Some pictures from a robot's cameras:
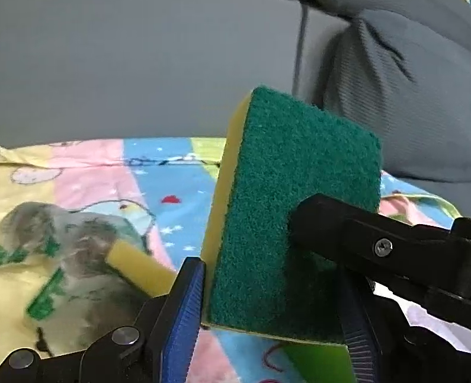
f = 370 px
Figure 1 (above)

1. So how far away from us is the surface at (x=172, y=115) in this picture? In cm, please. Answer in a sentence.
The depth is 65.1 centimetres.
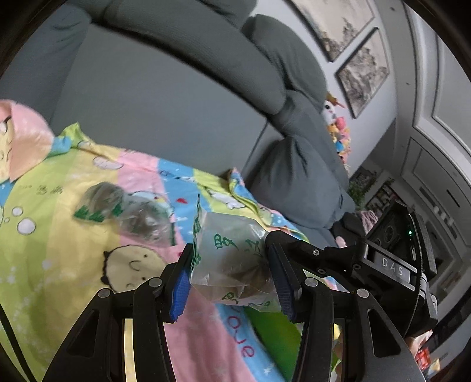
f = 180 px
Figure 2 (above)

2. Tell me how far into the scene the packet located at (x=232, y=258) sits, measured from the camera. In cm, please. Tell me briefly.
About 11.7 centimetres from the camera.
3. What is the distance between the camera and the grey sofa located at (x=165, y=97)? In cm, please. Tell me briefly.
43.2 centimetres.
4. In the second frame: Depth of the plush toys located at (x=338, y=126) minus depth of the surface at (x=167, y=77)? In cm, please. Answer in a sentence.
It's 70.9 centimetres deeper.
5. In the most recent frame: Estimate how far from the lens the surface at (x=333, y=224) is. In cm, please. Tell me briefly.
About 136.8 centimetres from the camera.
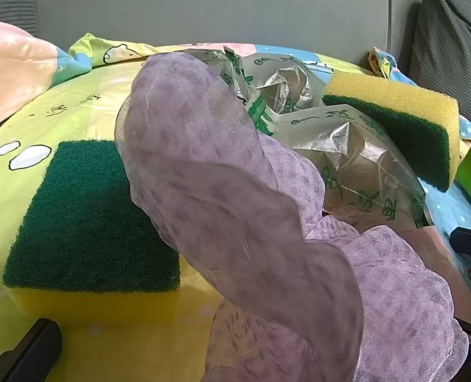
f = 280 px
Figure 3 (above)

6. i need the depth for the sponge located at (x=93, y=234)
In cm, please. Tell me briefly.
9.3 centimetres or so.
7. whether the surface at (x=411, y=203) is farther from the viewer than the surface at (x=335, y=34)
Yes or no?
No
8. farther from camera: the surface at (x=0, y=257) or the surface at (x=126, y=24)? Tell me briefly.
the surface at (x=126, y=24)
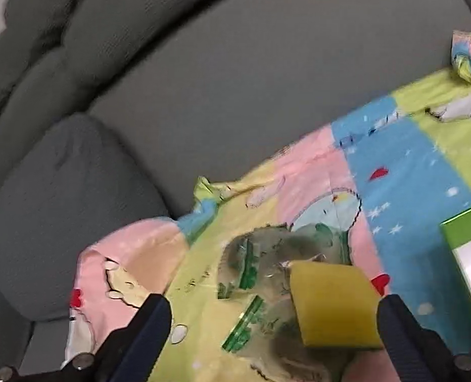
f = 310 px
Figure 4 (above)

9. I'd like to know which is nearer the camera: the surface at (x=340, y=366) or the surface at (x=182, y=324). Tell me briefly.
The surface at (x=340, y=366).
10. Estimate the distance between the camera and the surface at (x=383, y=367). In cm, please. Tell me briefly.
Close to 19.4 centimetres.
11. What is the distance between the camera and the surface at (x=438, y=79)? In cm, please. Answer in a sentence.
It's about 41.2 centimetres away.
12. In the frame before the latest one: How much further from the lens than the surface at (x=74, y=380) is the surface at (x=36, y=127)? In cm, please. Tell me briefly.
13.6 centimetres, approximately.
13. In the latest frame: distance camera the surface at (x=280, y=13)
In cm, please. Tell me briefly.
Somewhere near 46.7 centimetres.
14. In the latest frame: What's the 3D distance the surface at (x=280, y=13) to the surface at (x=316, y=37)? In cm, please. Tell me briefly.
~7.7 centimetres
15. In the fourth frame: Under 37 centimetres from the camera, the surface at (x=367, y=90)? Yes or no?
No
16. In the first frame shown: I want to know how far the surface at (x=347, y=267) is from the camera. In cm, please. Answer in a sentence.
It's 9.7 centimetres away.
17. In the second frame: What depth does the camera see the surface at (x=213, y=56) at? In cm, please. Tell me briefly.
Looks like 38.7 centimetres.
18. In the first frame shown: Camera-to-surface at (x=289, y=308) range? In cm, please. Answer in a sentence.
It's about 11.0 centimetres away.
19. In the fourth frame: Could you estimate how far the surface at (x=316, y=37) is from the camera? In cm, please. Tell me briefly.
About 47.2 centimetres from the camera.
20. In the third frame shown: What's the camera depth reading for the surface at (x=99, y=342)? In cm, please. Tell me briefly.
Around 8.8 centimetres.
